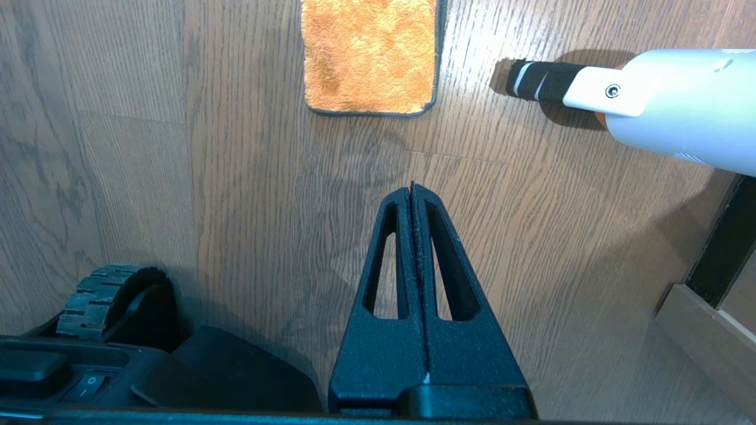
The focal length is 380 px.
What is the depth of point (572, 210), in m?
0.431
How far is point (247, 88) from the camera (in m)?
0.404
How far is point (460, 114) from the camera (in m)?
0.398
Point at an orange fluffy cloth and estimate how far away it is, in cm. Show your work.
Pixel: (371, 37)
Edges: (305, 57), (436, 57)
Size in the image = 436 − 305 = 131 px
Real size ≈ 13.1 cm
Depth = focal length × real size ÷ size in the image = 380 × 13.1 ÷ 131 = 38.0 cm
